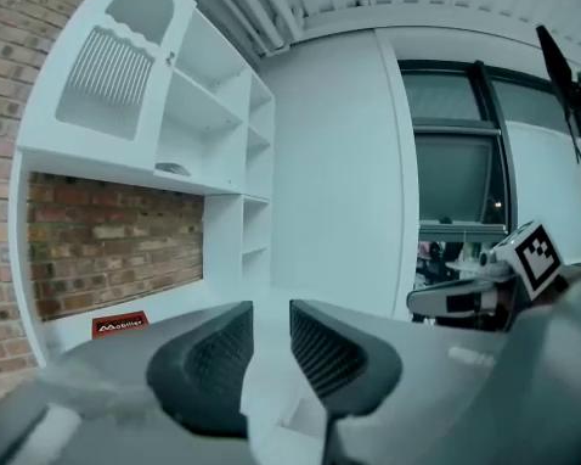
<question>the depth at point x=182, y=129?</question>
<answer>approx. 0.631 metres</answer>
<question>Estimate depth: point x=286, y=313.</question>
<answer>approx. 0.788 metres</answer>
<question>How far is point x=357, y=235 from where the picture was taken?</question>
<answer>approx. 1.157 metres</answer>
<question>Based on this photo, what's the distance between point x=357, y=235 and point x=286, y=313?</question>
<answer>approx. 0.663 metres</answer>
<question>Depth estimate for point x=122, y=180, please.</question>
<answer>approx. 0.414 metres</answer>
<question>Can you tell me which is farther away, point x=103, y=218 or point x=394, y=129?</question>
<answer>point x=394, y=129</answer>
<question>Report the depth value at point x=136, y=127.</question>
<answer>approx. 0.283 metres</answer>
